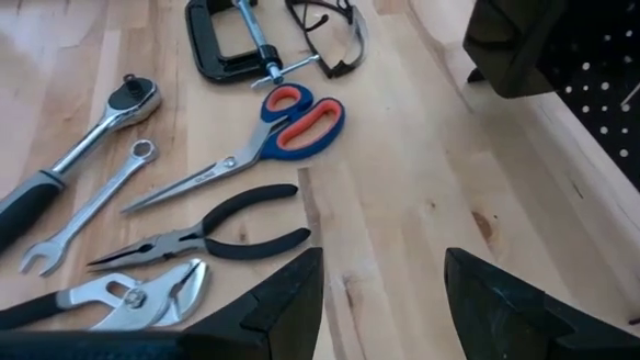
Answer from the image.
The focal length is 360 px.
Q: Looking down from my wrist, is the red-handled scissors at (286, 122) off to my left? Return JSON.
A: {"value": true}
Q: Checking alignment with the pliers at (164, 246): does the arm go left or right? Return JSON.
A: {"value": "left"}
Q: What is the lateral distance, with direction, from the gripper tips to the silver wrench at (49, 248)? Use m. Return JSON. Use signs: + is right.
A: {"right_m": -0.229}
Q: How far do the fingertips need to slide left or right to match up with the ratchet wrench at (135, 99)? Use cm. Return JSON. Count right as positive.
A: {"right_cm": -20.5}
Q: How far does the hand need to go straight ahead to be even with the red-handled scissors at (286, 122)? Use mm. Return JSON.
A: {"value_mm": 228}
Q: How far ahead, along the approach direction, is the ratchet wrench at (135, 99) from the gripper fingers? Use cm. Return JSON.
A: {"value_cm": 22.9}
